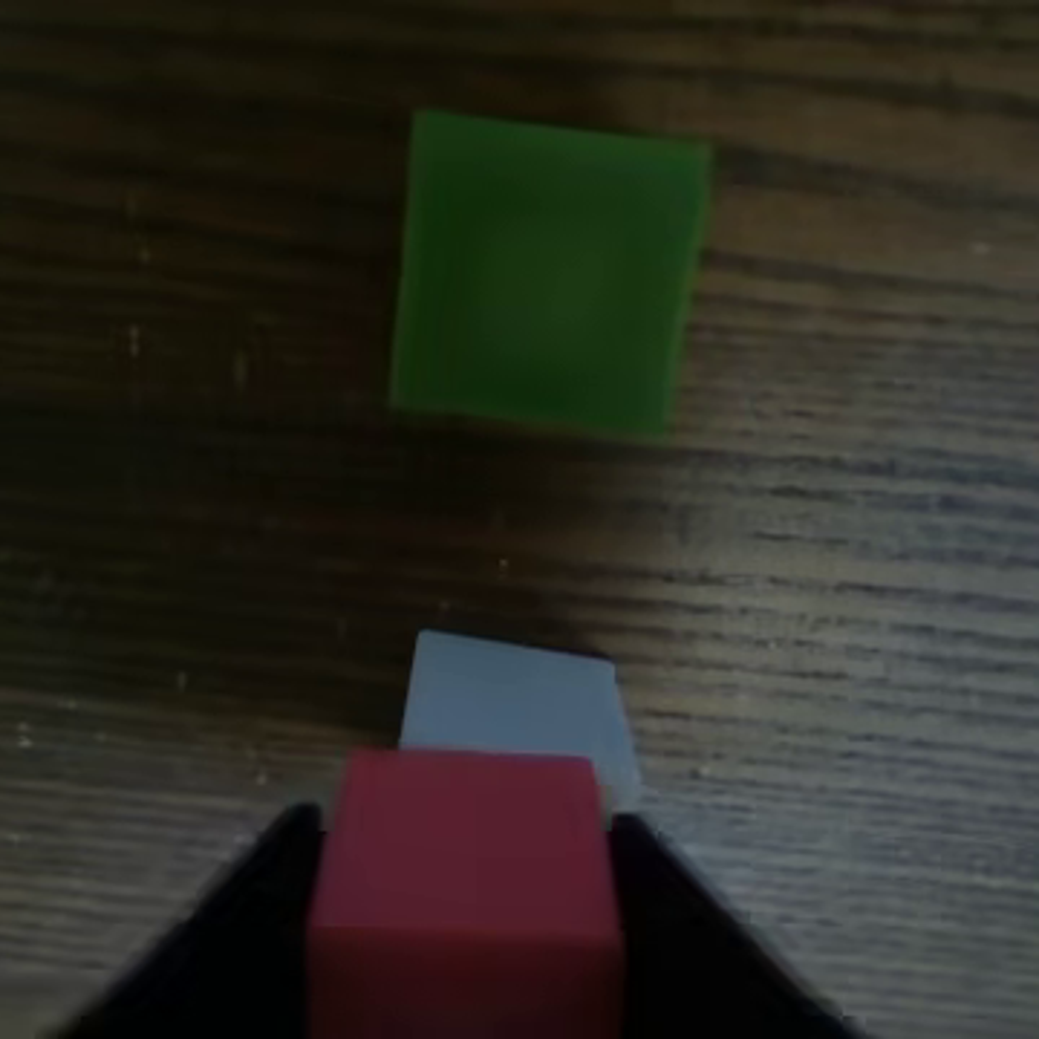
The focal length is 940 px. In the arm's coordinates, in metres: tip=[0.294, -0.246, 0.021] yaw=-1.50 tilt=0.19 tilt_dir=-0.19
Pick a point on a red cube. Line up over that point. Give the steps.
Red cube: at (457, 864)
Going straight down, the gripper lands at: (454, 867)
Error right in the image ~ 0.001 m
Error up in the image ~ 0.011 m
Image right, in the arm's axes = (cos(yaw), sin(yaw)) = (cos(-1.50), sin(-1.50)) = (0.071, -0.997)
Image up, in the arm's axes = (-sin(yaw), cos(yaw)) = (0.997, 0.071)
Move = error right * image right + error up * image up = 0.001 * (0.071, -0.997) + 0.011 * (0.997, 0.071) = (0.011, 0.000) m
New position = tip + move = (0.294, -0.246) + (0.011, 0.000) = (0.305, -0.246) m
Distance to move = sqrt(0.011**2 + 0.000**2) = 0.011 m
Lined up before moving (within 0.02 m)? 0.011 < 0.02, so yes
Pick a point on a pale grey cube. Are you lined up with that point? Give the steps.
Pale grey cube: at (520, 708)
Going straight down, the gripper lands at: (454, 867)
Error right in the image ~ 0.009 m
Error up in the image ~ 0.009 m
Image right, in the arm's axes = (cos(yaw), sin(yaw)) = (cos(-1.50), sin(-1.50)) = (0.071, -0.997)
Image up, in the arm's axes = (-sin(yaw), cos(yaw)) = (0.997, 0.071)
Move = error right * image right + error up * image up = 0.009 * (0.071, -0.997) + 0.009 * (0.997, 0.071) = (0.010, -0.008) m
New position = tip + move = (0.294, -0.246) + (0.010, -0.008) = (0.304, -0.254) m
Distance to move = sqrt(0.010**2 + (-0.008)**2) = 0.013 m
Lined up (within 0.02 m)? 0.013 < 0.02, so yes
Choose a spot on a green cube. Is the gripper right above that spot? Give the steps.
Green cube: at (549, 272)
Going straight down, the gripper lands at: (454, 867)
Error right in the image ~ 0.009 m
Error up in the image ~ 0.059 m
Image right, in the arm's axes = (cos(yaw), sin(yaw)) = (cos(-1.50), sin(-1.50)) = (0.071, -0.997)
Image up, in the arm's axes = (-sin(yaw), cos(yaw)) = (0.997, 0.071)
Move = error right * image right + error up * image up = 0.009 * (0.071, -0.997) + 0.059 * (0.997, 0.071) = (0.059, -0.005) m
New position = tip + move = (0.294, -0.246) + (0.059, -0.005) = (0.353, -0.251) m
Distance to move = sqrt(0.059**2 + (-0.005)**2) = 0.059 m
Lined up (within 0.02 m)? 0.059 >= 0.02, so no
